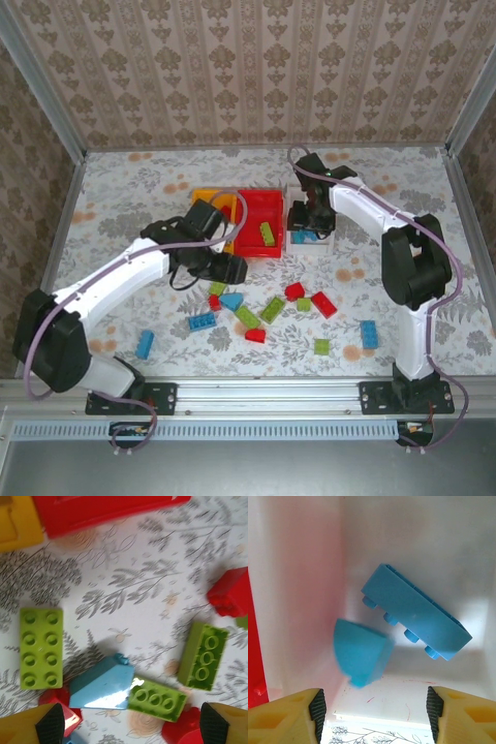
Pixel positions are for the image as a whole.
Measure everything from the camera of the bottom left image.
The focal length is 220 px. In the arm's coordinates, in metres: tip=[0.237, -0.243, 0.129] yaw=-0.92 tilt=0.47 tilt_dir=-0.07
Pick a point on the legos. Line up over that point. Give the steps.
Legos: pixel (41, 648)
Where the gripper would land: (91, 658)
Error right in the picture ≈ -0.041 m
Error up in the picture ≈ 0.015 m
Picture right, in the arm's axes = (cos(yaw), sin(yaw)) = (cos(-0.92), sin(-0.92)) = (0.606, -0.796)
Picture up, in the arm's axes = (-sin(yaw), cos(yaw)) = (0.796, 0.606)
Move = error right × picture right + error up × picture up = -0.041 × (0.606, -0.796) + 0.015 × (0.796, 0.606) = (-0.013, 0.042) m
Goal = tip + move = (0.237, -0.243) + (-0.013, 0.042) = (0.224, -0.201) m
Length of the move = √((-0.013)² + 0.042²) = 0.044 m
Lined up already (within 0.02 m)? 0.044 ≥ 0.02, so no
